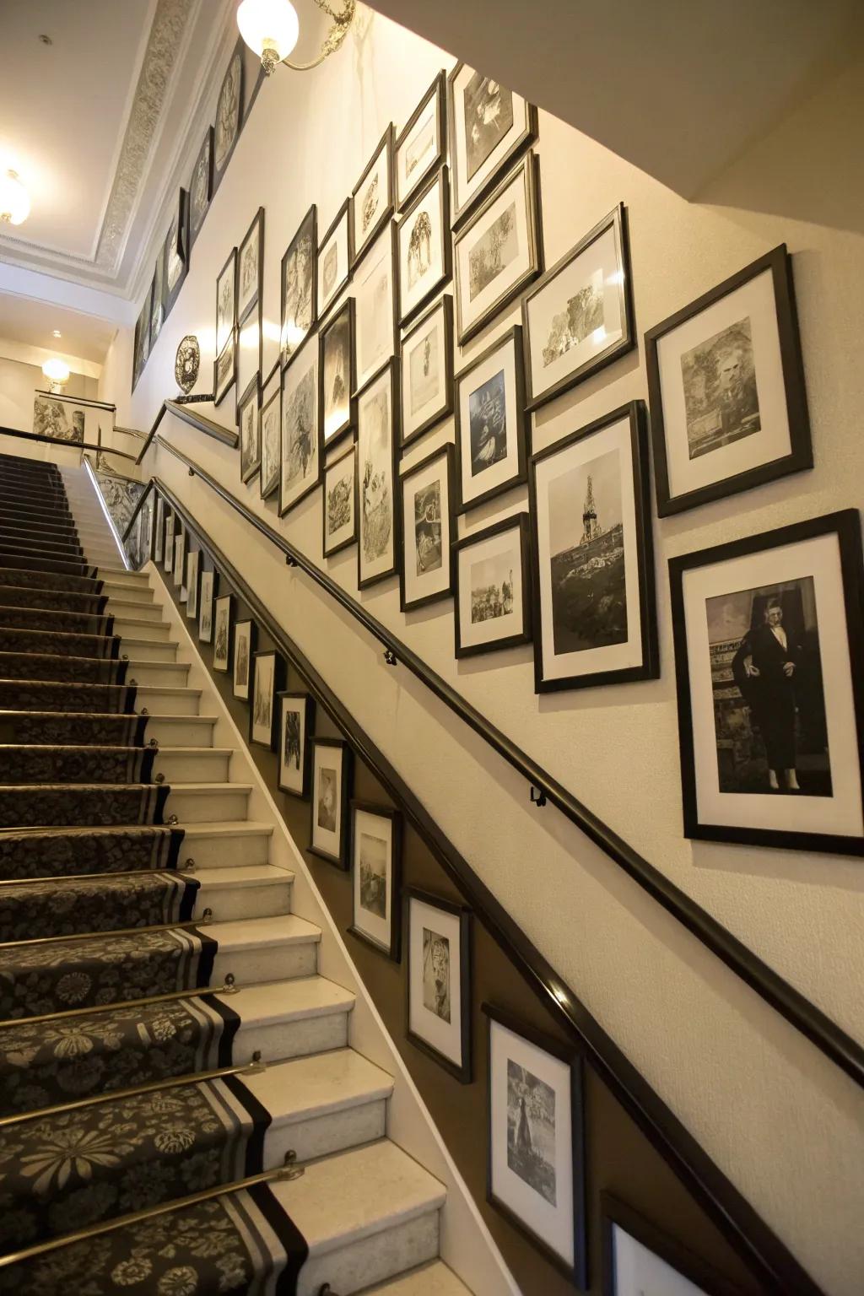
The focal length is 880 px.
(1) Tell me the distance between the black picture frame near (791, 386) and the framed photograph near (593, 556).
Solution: about 1.8 ft
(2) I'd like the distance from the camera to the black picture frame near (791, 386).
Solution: about 5.0 ft
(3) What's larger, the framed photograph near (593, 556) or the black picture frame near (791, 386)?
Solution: the framed photograph
